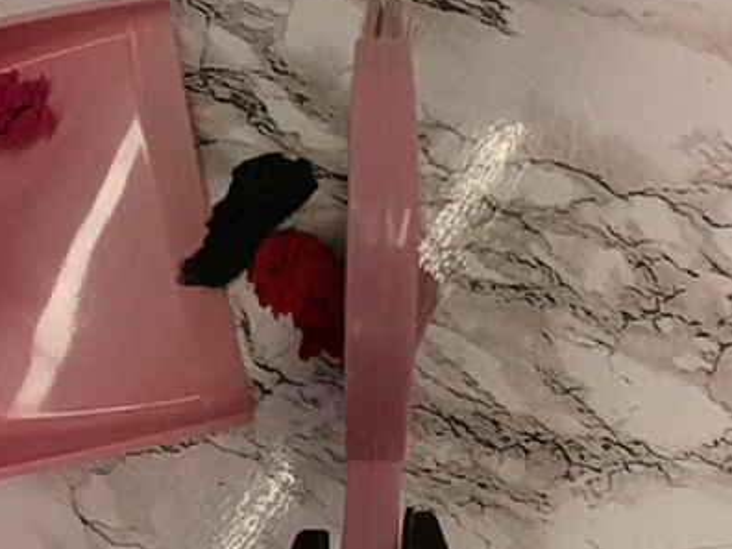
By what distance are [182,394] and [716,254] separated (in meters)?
0.19

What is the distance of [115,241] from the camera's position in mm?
199

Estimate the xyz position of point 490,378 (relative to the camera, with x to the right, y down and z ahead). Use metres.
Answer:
(0.041, 0.034, 0.206)

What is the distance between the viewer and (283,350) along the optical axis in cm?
20.7

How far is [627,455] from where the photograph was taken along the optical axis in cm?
20.4

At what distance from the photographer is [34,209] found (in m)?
0.19

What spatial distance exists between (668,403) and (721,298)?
4.2cm

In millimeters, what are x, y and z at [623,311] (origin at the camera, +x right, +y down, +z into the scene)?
(88, 13, 206)

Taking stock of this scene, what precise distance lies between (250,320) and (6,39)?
127 mm

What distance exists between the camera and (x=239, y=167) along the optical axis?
208 mm

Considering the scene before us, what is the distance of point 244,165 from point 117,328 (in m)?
0.07

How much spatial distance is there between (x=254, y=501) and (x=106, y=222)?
0.11m

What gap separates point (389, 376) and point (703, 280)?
166 millimetres

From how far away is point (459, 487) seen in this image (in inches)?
8.05

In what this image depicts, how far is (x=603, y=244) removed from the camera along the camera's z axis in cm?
20.7

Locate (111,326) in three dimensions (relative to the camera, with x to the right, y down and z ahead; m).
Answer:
(-0.084, 0.018, 0.199)

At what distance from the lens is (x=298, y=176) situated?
0.21 m

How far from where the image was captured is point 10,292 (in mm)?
192
